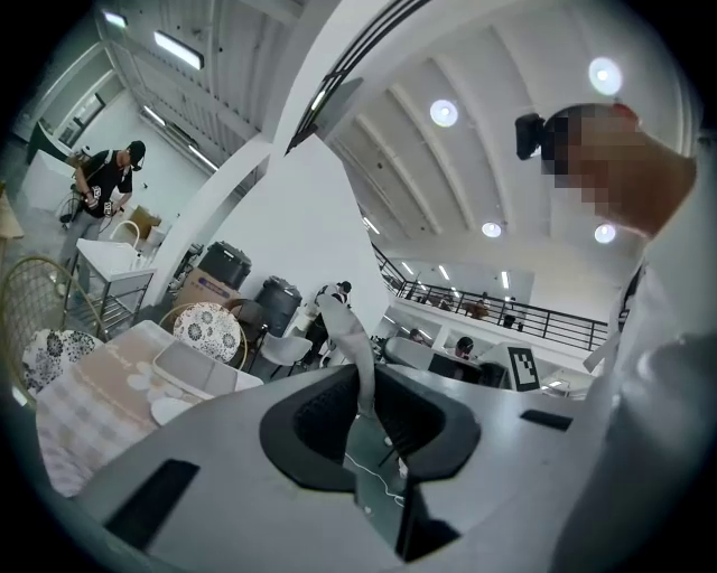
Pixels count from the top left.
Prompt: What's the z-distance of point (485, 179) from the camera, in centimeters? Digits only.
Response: 383.1

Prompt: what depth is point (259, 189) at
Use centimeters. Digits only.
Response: 227.9

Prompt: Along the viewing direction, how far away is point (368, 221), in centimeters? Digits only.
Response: 817.2

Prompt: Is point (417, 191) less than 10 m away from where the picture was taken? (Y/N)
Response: Y.

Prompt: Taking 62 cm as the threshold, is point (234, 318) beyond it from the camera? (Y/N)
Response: Y.

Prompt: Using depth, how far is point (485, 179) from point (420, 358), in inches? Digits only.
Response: 237.3

